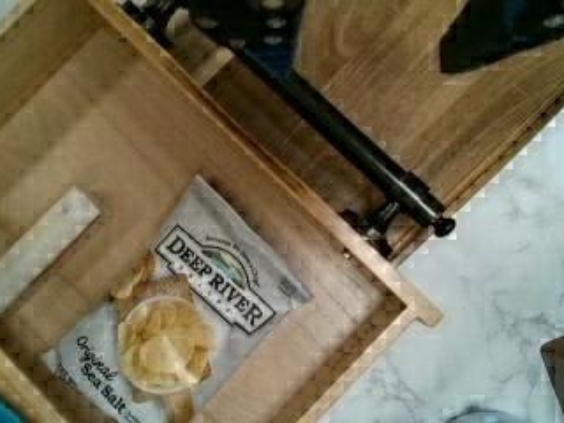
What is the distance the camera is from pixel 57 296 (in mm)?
438

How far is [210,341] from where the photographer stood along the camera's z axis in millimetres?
400

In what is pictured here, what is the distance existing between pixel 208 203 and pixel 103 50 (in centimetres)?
16.4

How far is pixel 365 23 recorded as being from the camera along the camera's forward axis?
46.1 cm

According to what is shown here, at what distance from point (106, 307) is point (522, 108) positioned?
14.40 inches

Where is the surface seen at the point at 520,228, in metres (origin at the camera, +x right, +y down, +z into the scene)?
(0.196, 0.014, 0.458)

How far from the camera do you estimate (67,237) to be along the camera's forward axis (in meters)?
0.408

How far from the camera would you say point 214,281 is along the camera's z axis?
1.328 ft

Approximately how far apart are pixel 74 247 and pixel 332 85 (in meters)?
0.252

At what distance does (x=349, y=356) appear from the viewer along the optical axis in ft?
1.206

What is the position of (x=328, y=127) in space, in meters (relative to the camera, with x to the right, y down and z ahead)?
(0.033, -0.059, 0.386)

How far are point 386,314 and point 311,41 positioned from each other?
0.236m

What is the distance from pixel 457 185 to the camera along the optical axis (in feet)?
1.476

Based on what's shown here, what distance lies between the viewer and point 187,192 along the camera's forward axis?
16.85 inches

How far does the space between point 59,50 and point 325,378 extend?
0.330 m

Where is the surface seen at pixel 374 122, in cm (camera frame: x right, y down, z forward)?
(7.7, -7.4, 45.4)

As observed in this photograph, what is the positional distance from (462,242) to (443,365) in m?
0.103

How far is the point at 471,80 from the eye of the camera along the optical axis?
453 mm
